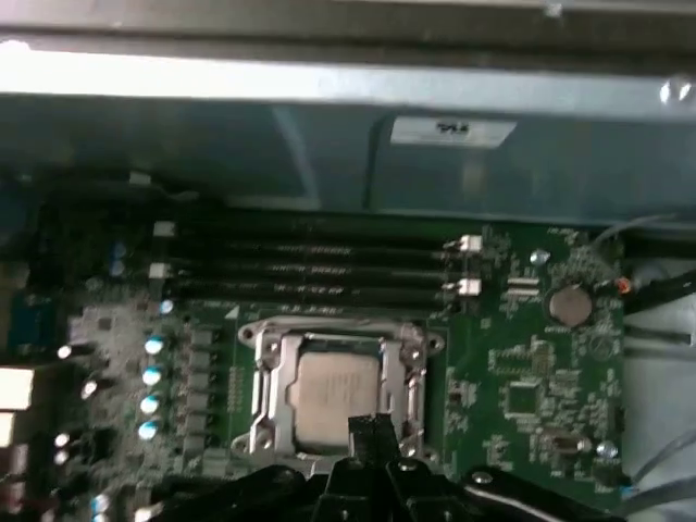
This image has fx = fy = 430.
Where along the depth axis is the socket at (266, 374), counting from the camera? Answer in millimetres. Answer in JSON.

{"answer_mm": 212}

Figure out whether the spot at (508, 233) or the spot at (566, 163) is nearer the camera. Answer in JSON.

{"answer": "spot at (566, 163)"}

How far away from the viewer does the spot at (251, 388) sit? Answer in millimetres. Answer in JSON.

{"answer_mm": 216}

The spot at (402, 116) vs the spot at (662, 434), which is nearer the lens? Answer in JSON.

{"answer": "spot at (402, 116)"}

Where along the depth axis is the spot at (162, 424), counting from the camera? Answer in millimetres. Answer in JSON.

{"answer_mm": 215}

